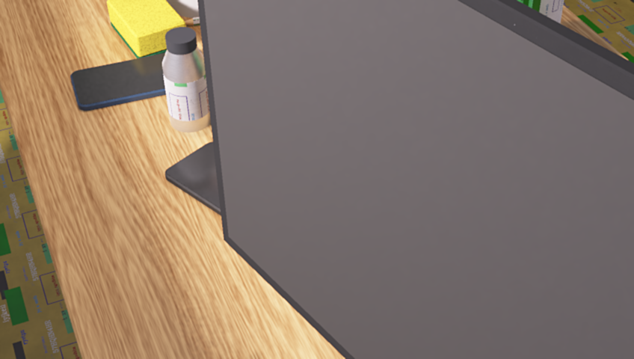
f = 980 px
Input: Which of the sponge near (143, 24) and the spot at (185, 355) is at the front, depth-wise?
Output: spot at (185, 355)
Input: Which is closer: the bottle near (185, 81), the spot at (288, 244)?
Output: spot at (288, 244)
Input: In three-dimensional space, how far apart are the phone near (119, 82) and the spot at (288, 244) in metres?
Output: 0.465
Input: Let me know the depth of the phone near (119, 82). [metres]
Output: 1.060
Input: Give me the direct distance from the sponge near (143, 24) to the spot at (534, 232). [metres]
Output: 0.743
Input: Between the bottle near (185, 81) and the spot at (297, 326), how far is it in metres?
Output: 0.290
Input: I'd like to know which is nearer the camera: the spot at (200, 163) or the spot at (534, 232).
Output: spot at (534, 232)
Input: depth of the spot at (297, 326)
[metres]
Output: 0.809
